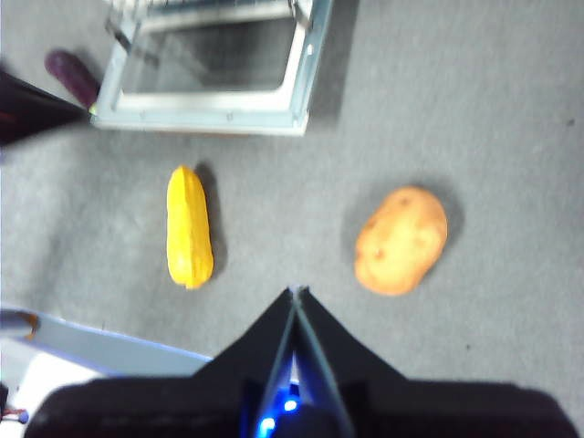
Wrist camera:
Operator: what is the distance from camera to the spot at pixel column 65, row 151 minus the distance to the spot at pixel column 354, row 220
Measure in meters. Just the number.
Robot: 0.192
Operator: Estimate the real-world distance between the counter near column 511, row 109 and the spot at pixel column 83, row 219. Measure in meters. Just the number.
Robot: 0.517
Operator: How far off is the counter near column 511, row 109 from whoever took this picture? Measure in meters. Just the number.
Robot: 0.356
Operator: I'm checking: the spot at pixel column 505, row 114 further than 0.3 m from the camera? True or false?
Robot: true
